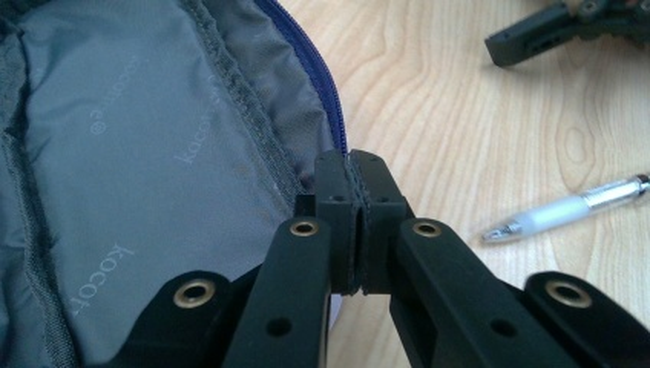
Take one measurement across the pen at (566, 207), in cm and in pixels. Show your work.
Actual span ≈ 1.1 cm
Endpoints: (563, 199), (571, 222)
Span in pixels = sqrt((571 - 563)^2 + (222 - 199)^2) = 24 px
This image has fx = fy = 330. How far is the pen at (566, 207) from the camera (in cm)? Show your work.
Distance = focal length * actual span / span in pixels = 330 * 1.1 / 24 = 15.1 cm
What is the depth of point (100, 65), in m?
0.17
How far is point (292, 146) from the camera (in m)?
0.15
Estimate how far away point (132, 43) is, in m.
0.18
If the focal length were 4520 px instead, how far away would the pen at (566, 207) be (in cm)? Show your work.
Distance = focal length * actual span / span in pixels = 4520 * 1.1 / 24 = 207.2 cm
